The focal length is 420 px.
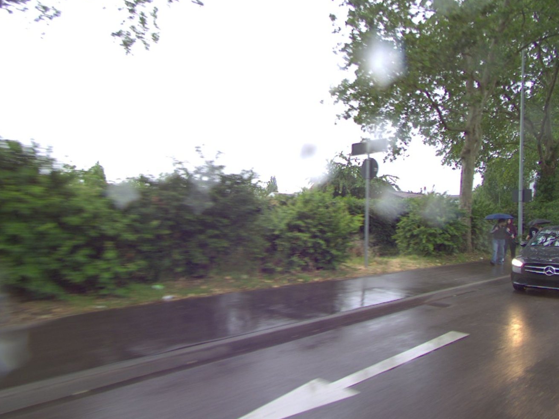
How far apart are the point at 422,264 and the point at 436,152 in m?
15.4

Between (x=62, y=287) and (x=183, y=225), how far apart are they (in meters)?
2.22

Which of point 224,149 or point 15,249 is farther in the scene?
point 224,149

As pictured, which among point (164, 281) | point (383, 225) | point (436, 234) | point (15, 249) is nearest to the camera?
point (15, 249)

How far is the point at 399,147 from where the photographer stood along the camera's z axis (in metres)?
20.0

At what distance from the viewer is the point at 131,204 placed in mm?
7644

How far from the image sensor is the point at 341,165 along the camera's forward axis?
137 feet

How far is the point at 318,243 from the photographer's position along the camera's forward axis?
412 inches

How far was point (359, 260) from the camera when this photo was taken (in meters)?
12.4

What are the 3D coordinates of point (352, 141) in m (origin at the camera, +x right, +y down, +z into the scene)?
(2.06, -1.85, 12.38)

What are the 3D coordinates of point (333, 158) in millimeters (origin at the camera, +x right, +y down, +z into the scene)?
(5483, -5041, 44754)

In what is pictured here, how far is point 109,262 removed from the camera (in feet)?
20.8

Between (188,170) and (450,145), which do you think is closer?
(188,170)

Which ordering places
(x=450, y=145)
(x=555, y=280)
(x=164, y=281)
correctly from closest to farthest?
1. (x=164, y=281)
2. (x=555, y=280)
3. (x=450, y=145)

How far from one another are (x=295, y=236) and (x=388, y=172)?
35.6 metres

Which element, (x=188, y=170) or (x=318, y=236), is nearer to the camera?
(x=188, y=170)

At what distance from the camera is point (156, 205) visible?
7984 mm

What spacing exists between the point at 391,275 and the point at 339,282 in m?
1.62

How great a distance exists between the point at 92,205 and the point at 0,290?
65.6 inches

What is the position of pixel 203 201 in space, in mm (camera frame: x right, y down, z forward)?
(-1453, -143, 7938)

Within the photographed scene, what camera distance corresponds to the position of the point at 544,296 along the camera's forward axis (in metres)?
9.56

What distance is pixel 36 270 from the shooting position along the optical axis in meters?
5.54

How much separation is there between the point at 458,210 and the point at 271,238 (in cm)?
926
